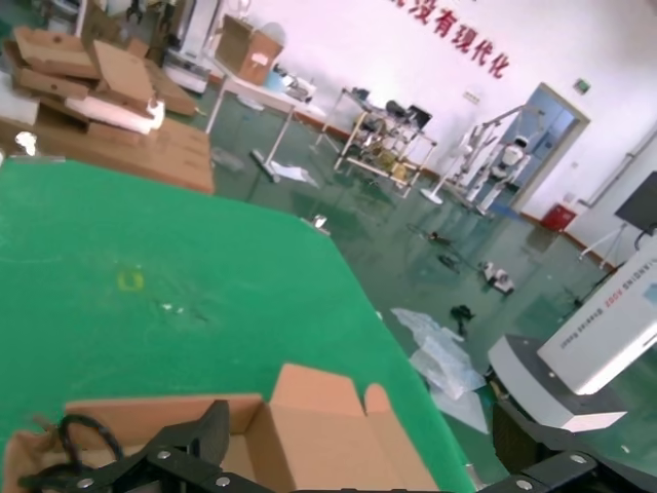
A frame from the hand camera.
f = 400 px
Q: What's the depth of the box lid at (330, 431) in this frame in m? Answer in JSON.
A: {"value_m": 0.45}
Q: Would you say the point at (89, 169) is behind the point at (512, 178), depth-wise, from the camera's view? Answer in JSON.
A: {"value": false}
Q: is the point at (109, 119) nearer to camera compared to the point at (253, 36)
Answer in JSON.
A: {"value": true}
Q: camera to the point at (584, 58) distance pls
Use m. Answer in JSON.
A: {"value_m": 5.17}
